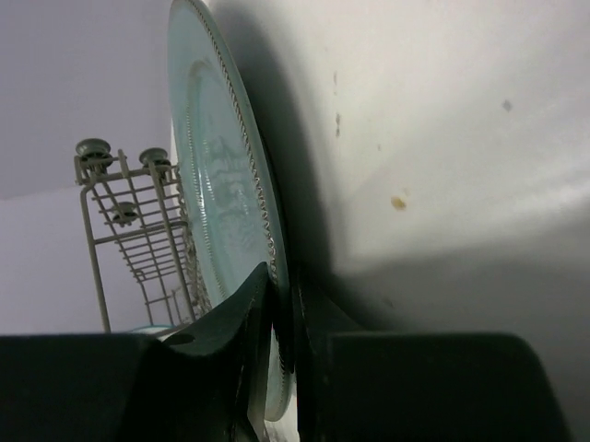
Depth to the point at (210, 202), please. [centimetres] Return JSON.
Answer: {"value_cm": 25.5}
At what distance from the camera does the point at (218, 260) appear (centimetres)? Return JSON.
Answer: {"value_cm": 26.9}
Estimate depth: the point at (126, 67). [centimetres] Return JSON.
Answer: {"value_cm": 38.4}
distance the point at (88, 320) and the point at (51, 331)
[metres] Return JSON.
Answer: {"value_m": 0.058}
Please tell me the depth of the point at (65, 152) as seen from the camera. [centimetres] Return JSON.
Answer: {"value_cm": 52.3}
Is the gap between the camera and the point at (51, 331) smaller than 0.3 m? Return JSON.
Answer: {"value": false}
